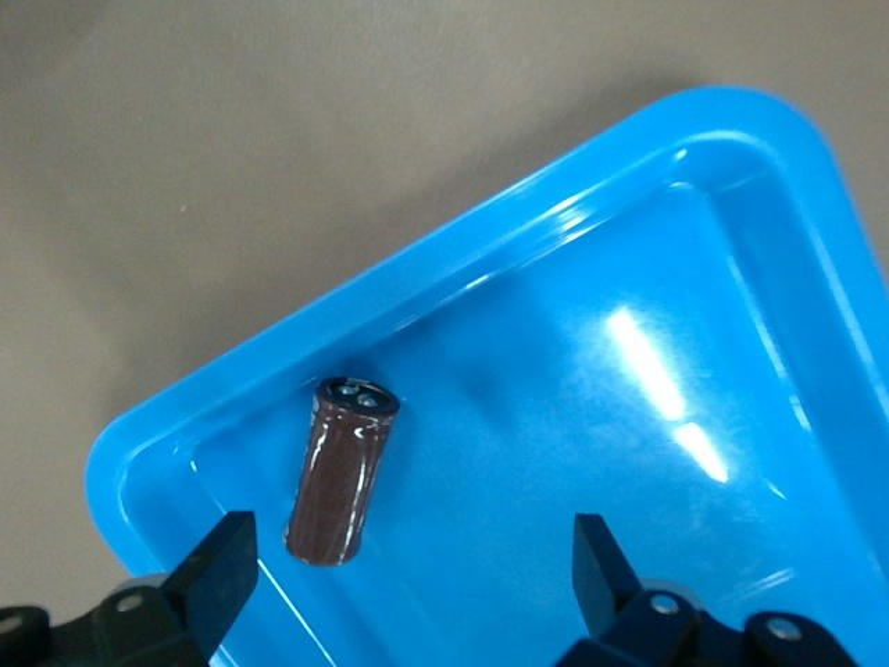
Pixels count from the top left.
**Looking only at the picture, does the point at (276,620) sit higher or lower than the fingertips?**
The point at (276,620) is lower in the picture.

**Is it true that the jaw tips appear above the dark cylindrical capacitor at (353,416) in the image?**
No.

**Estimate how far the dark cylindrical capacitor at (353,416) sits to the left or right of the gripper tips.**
Centering the tool tip on the dark cylindrical capacitor at (353,416) calls for a sideways translation of 2.0 centimetres to the left.

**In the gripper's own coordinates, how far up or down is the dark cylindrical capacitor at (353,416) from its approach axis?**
The gripper's vertical error to the dark cylindrical capacitor at (353,416), expressed in its own frame, is 3.7 centimetres up.

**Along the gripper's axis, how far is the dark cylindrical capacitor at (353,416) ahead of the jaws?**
Along where the gripper points, the separation between its tips and the dark cylindrical capacitor at (353,416) is 1.0 centimetres.

